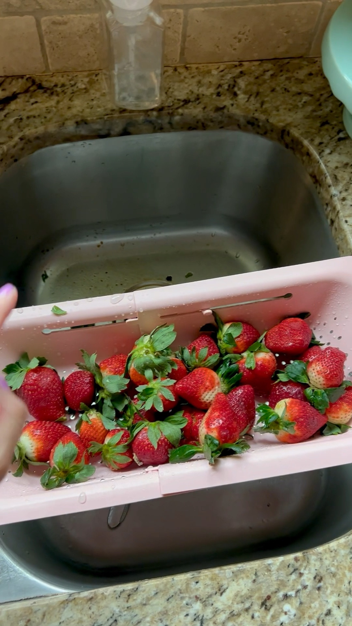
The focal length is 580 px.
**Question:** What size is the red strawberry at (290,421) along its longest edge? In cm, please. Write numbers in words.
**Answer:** five centimetres

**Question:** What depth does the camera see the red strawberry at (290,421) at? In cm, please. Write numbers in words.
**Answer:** forty-five centimetres

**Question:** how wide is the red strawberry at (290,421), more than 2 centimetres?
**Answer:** yes

